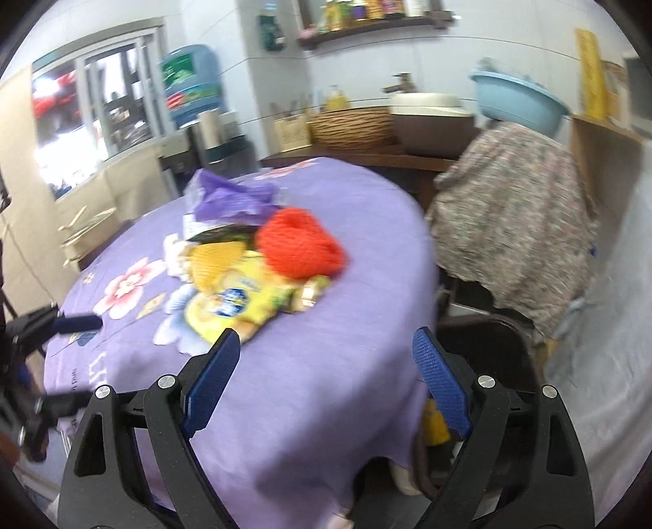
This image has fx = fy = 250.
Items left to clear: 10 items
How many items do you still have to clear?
I still have 10 items left to clear.
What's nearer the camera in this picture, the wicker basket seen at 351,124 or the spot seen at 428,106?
The spot seen at 428,106.
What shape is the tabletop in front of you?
The tabletop is round.
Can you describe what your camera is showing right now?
A cloth-covered table with a red netted bundle, a purple plastic bag and yellow packaging on it stands in a tiled room, with a shelf of basins and baskets behind it and black gripper jaws in the foreground.
